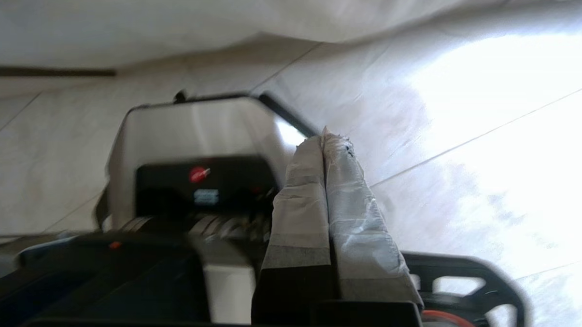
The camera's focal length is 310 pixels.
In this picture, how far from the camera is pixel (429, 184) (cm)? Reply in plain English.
Pixel (429, 184) is at a depth of 70.9cm.
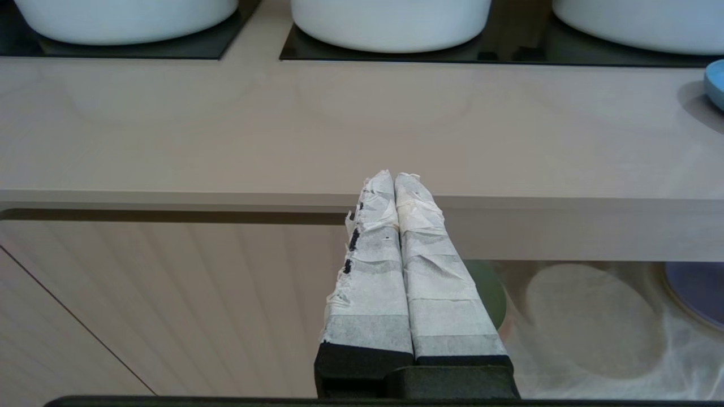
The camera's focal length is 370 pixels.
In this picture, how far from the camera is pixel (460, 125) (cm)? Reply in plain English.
Pixel (460, 125) is at a depth of 37.3cm.
